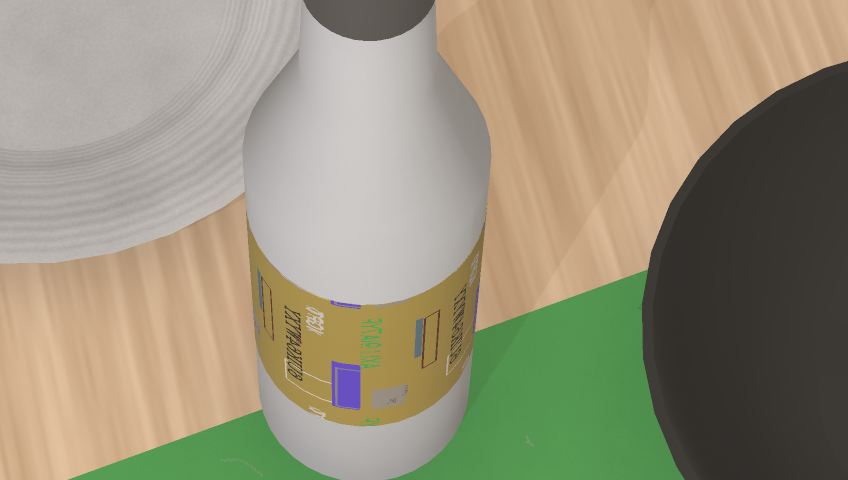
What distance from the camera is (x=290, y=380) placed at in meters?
0.724

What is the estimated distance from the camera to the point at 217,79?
819mm

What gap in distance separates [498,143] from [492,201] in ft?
0.065

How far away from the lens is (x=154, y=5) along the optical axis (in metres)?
0.834

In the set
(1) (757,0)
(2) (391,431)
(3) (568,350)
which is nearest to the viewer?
(2) (391,431)

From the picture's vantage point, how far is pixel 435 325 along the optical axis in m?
0.690

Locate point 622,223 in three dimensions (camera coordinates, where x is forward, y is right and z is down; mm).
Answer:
(808, 59, -5)

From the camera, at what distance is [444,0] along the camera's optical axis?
0.842m

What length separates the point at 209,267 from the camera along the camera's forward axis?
798 millimetres

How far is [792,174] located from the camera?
0.789m

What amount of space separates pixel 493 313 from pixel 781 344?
0.273 ft

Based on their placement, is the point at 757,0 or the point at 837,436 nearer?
the point at 837,436

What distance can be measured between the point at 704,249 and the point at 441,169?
0.157 metres

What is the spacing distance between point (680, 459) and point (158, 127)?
19.4cm

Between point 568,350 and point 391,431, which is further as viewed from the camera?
point 568,350

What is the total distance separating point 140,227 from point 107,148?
3.3 centimetres

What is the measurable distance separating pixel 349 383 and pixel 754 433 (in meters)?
0.127

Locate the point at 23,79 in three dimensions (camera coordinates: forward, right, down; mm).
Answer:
(821, -120, -48)

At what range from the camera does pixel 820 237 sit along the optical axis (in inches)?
31.30

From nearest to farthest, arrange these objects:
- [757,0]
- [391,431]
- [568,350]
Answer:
1. [391,431]
2. [568,350]
3. [757,0]

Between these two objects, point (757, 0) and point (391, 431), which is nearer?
point (391, 431)

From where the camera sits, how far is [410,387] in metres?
0.717

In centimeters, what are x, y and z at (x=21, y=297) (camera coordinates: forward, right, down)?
(79.2, -11.6, 1.7)
